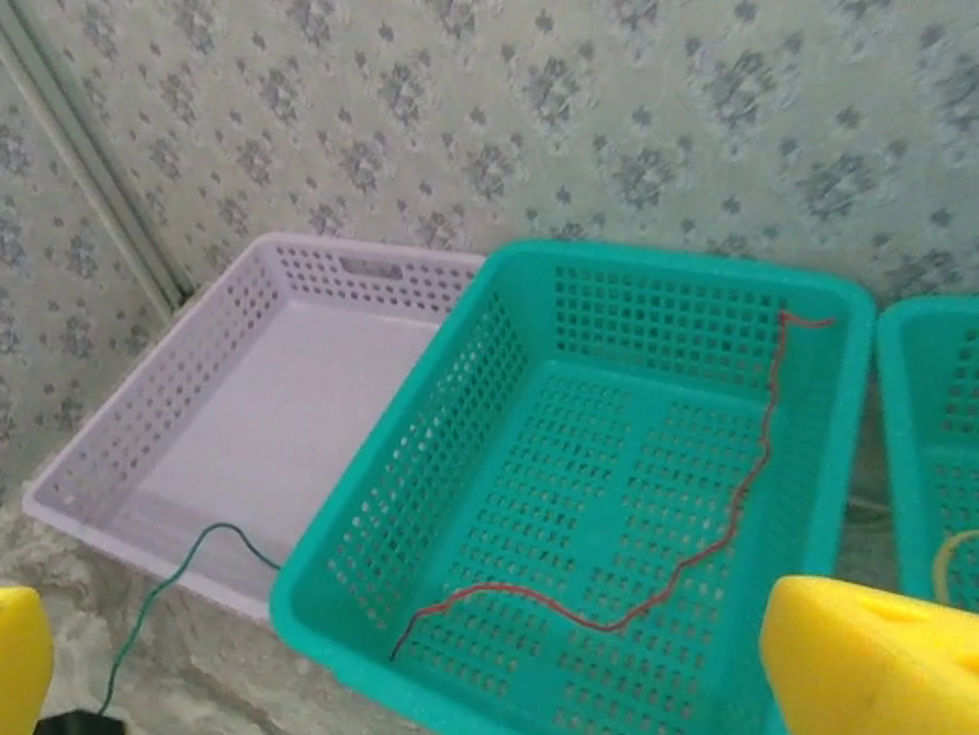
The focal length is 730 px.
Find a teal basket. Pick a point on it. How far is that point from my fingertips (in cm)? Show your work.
Where the fingertips would meet: at (407, 619), depth ≈ 9.3 cm
Teal basket: at (565, 446), depth ≈ 55.2 cm
Forward = object depth - fingertip depth = 55.2 - 9.3 = 45.9 cm
Right of the fingertips ≈ 12.5 cm
Down from the fingertips ≈ 4.2 cm
Distance = √(forward² + right² + down²) = √(45.9² + 12.5² + 4.2²) = 47.8 cm
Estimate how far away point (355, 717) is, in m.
0.450
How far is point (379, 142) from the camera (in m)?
0.584
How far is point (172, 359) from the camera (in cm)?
64.2
